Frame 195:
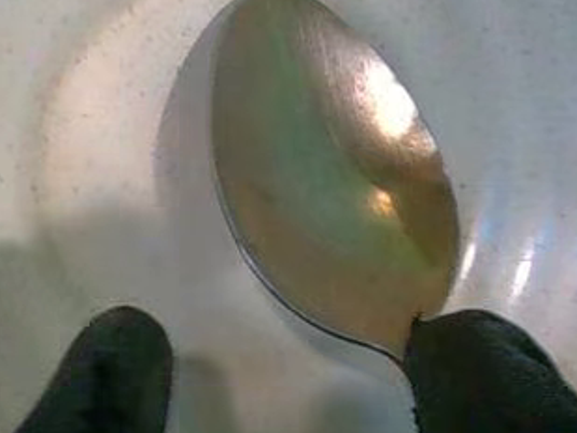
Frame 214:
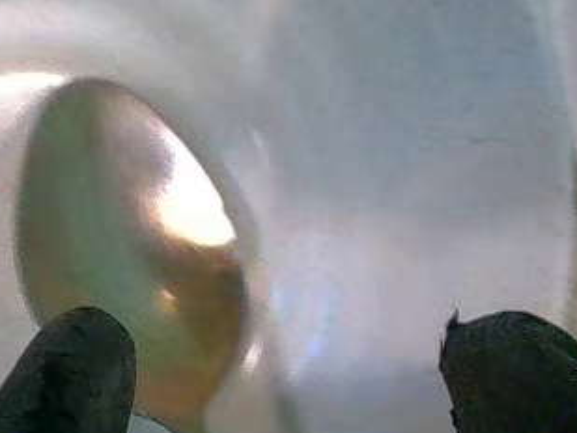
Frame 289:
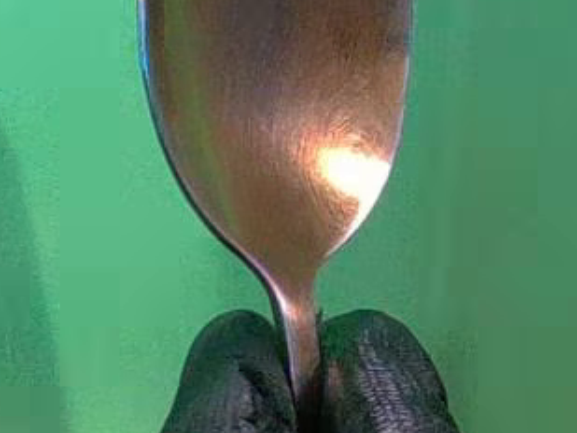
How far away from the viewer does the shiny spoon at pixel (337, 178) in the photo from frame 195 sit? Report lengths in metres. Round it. about 0.13 m
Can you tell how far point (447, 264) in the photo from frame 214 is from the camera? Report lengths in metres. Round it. about 0.14 m
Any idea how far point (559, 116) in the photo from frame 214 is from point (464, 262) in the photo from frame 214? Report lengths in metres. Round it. about 0.03 m
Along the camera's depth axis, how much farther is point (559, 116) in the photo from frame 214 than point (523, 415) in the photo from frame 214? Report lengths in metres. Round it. about 0.05 m
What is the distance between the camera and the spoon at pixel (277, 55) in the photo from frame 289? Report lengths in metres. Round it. about 0.10 m
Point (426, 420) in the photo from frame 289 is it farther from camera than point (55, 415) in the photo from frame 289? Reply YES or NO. NO
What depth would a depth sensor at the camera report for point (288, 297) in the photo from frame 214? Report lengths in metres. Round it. about 0.15 m
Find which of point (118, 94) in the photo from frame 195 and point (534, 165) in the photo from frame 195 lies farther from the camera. point (534, 165) in the photo from frame 195
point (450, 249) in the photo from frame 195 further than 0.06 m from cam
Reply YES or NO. YES
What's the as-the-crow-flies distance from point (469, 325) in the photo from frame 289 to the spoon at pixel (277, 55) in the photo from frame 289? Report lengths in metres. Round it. about 0.19 m
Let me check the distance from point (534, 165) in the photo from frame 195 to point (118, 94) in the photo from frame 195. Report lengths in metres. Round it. about 0.07 m
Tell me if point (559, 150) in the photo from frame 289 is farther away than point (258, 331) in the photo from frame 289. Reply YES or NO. YES
